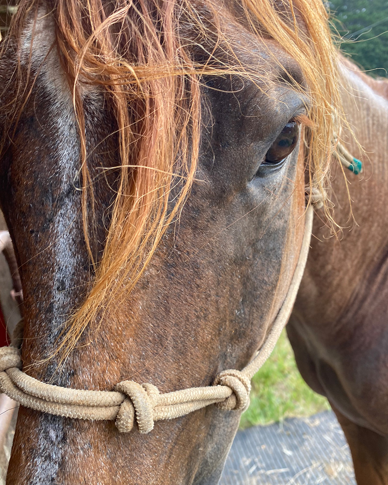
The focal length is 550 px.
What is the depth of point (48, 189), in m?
0.403
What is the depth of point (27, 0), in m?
0.436
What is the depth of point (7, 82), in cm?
43.3
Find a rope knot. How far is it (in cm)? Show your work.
Pixel: (136, 406)
Endpoints: (130, 430), (139, 384)
Span in pixels = sqrt((139 - 130)**2 + (430 - 384)**2) = 47 px
Physical span ~ 3.5 cm
Distance from the camera = focal length * physical span / span in pixels = 550 * 3.5 / 47 = 41.0 cm
